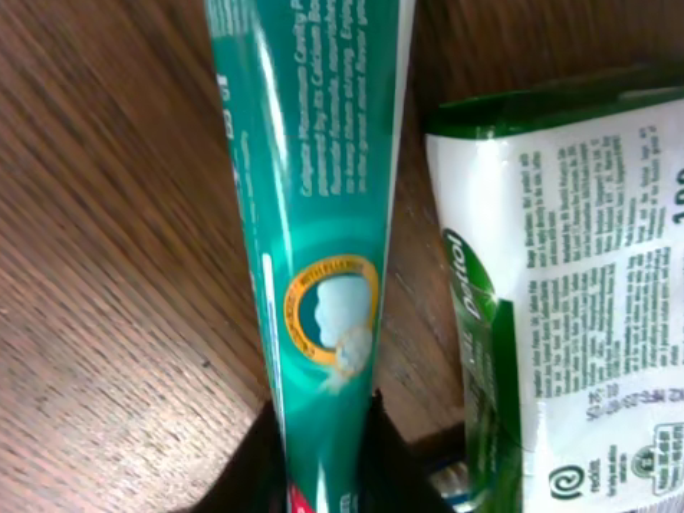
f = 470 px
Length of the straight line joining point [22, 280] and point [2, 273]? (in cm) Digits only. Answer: 0.3
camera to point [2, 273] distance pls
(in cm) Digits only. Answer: 7.0
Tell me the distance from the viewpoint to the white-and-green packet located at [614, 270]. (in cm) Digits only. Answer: 6.7
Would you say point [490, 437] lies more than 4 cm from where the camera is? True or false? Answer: True.
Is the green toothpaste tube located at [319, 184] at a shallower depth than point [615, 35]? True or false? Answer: True.
